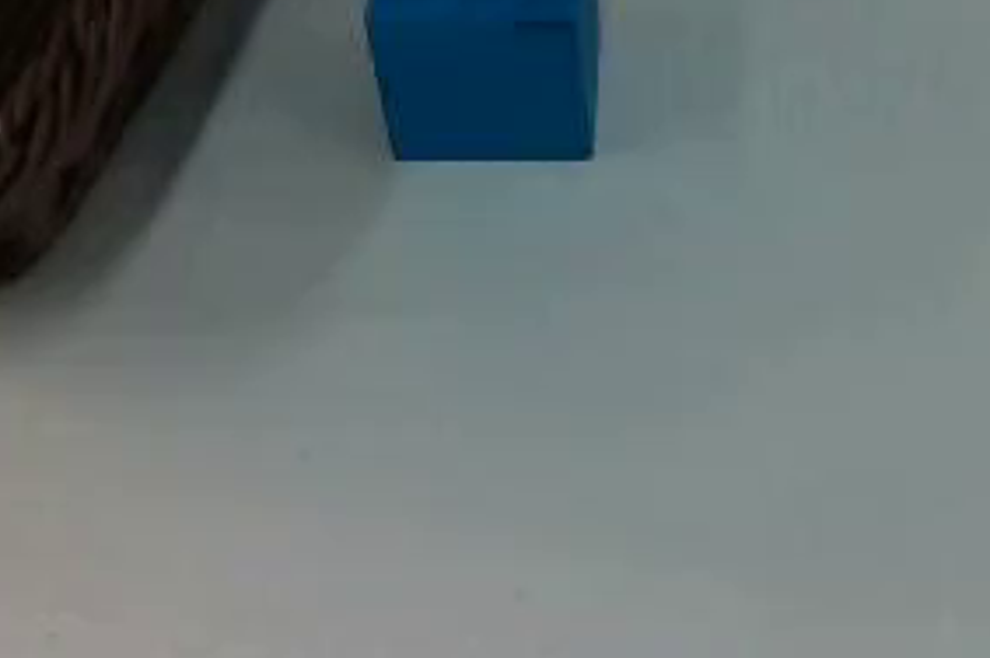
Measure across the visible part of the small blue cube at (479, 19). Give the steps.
True size ≈ 5.0 cm
Edge pixels: (369, 19), (596, 19)
Size in pixels = 596 − 369 = 227 px
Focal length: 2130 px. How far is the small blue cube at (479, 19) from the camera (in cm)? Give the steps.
Distance = focal length × true size ÷ size in pixels = 2130 × 5.0 ÷ 227 = 46.9 cm
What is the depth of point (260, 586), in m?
0.427
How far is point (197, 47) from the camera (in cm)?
52.1
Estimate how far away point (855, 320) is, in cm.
47.3
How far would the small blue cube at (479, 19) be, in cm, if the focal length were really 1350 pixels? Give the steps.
Distance = focal length × true size ÷ size in pixels = 1350 × 5.0 ÷ 227 = 29.7 cm
